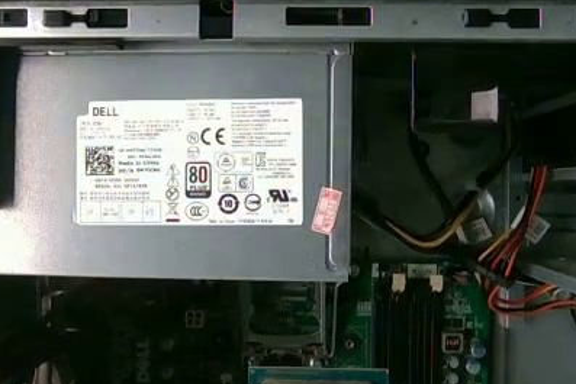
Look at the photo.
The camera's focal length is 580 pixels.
Is less or more of the grey power supply found on the photo's left half than on its right half? Return JSON.
Answer:
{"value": "more"}
Where, left or right, would the grey power supply be in a top-bottom flipped copy of the picture? Return JSON.
Answer:
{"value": "left"}
